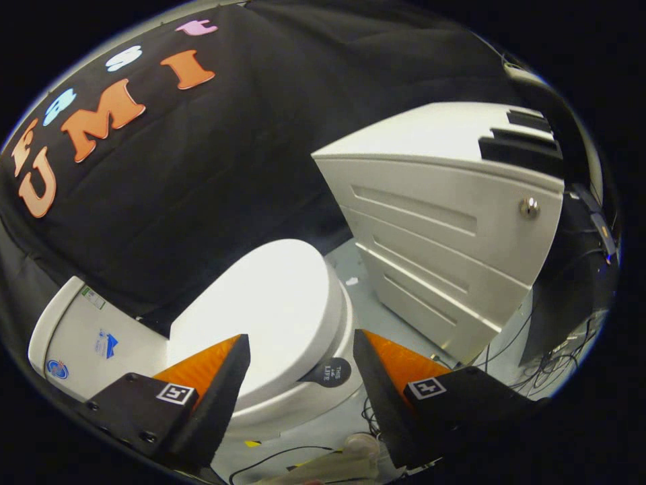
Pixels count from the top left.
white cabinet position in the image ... column 442, row 229
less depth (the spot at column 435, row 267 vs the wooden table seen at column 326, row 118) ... No wooden table in view.
